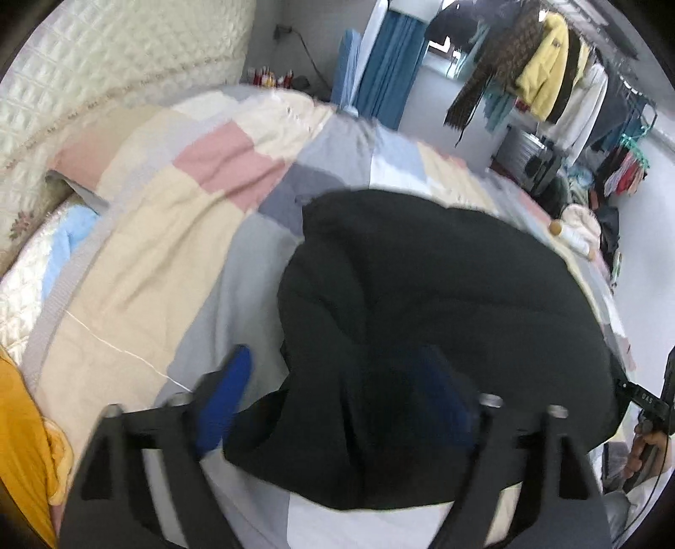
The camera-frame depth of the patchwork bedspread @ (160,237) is 0.259 m.
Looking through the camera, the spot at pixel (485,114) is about 1.311 m away.
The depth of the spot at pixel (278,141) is 0.496 m.
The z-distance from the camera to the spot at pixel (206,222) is 0.301 m.
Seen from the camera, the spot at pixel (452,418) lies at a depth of 0.070 m.
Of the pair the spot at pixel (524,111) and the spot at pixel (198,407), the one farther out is the spot at pixel (524,111).
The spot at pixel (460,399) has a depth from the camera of 0.071 m.
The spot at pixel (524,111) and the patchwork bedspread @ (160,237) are 2.466 m apart.
